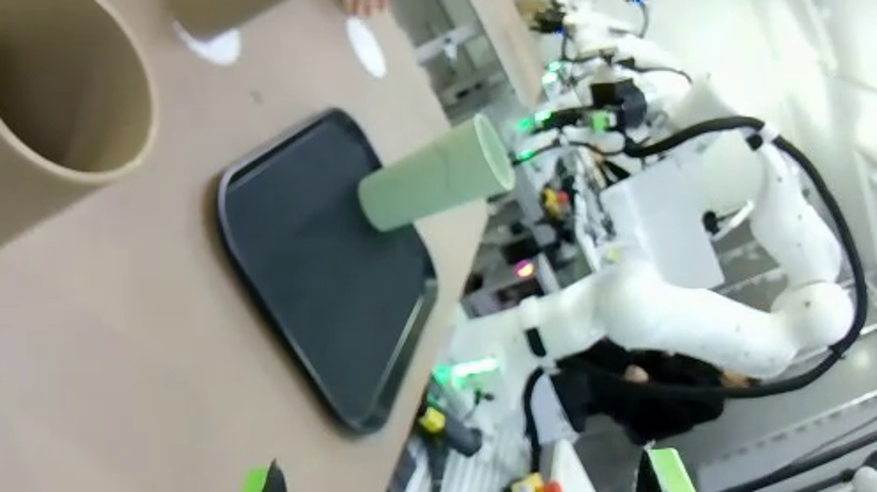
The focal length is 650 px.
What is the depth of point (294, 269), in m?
0.56
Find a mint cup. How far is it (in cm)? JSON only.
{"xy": [461, 167], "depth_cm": 66.4}
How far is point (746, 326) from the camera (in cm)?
94.8
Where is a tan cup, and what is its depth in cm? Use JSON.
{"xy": [32, 112], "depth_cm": 24.7}
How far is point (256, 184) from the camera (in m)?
0.55
